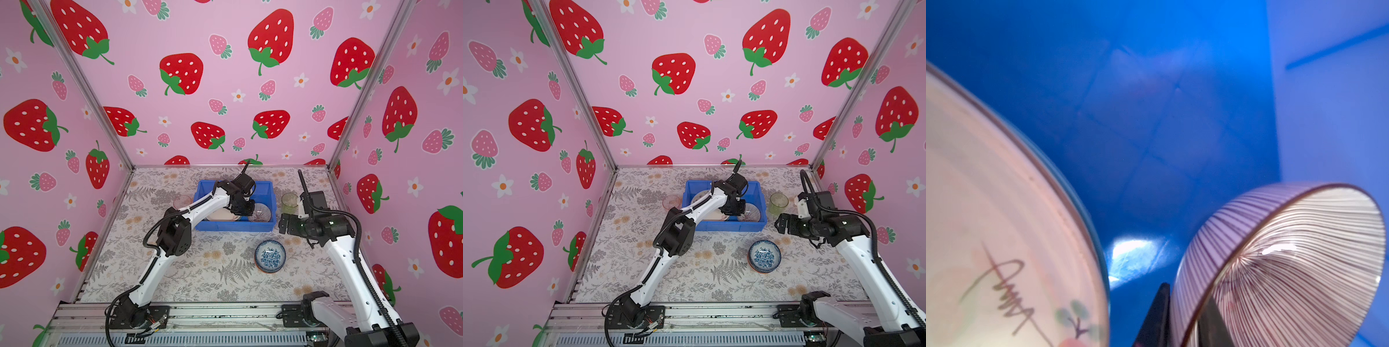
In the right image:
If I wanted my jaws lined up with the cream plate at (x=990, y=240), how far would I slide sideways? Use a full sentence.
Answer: The side offset from the fingertips to the cream plate at (x=990, y=240) works out to 6.6 centimetres to the left.
